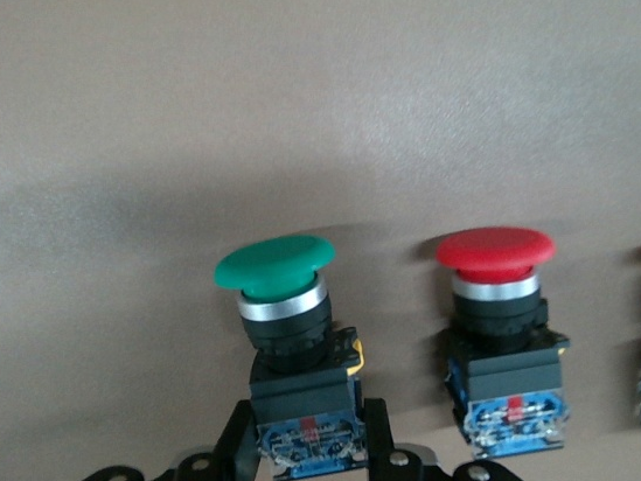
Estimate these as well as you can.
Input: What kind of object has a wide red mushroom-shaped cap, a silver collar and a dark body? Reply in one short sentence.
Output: It is a mushroom-head push button.
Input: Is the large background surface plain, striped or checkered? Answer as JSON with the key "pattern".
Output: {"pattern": "plain"}
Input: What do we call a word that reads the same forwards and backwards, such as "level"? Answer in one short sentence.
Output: Such a word is called a palindrome.
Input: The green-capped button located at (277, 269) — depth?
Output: Roughly 14 cm
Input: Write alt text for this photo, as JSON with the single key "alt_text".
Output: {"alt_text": "Two push buttons, one with a green cap and one with a red cap, on a plain greyish-beige surface with black gripper parts at the bottom edge."}
